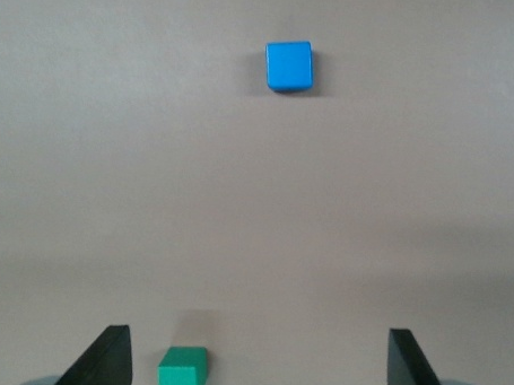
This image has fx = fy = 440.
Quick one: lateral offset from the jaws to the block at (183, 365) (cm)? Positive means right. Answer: -12.5
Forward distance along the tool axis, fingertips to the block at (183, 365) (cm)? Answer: 36.7
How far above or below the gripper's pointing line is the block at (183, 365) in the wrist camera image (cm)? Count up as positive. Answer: -21.9
